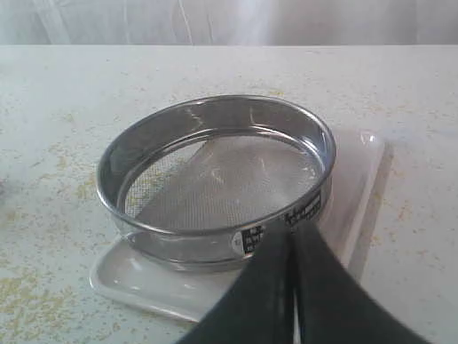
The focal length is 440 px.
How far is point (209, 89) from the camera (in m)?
0.633
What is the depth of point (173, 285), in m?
0.330
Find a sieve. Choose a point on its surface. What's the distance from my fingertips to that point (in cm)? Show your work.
Where the fingertips would meet: at (288, 261), depth ≈ 12.0 cm
Sieve: at (193, 182), depth ≈ 44.0 cm
Forward = object depth − fingertip depth = 44.0 − 12.0 = 32.0 cm
Right of the fingertips ≈ -9.1 cm
Down from the fingertips ≈ 1.1 cm
Total distance = √(forward² + right² + down²) = √(32.0² + (-9.1)² + 1.1²) = 33.3 cm
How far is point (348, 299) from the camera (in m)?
0.077
